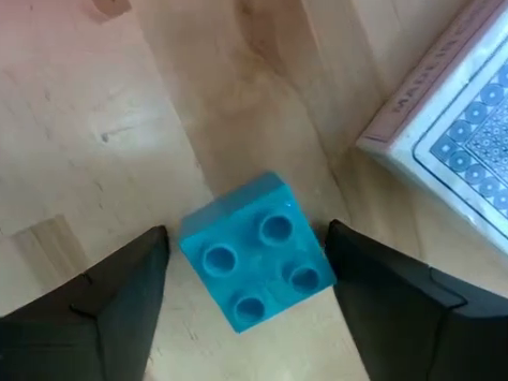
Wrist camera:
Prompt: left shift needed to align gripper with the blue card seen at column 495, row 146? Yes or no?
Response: no

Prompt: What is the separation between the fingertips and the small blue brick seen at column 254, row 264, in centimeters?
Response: 2.0

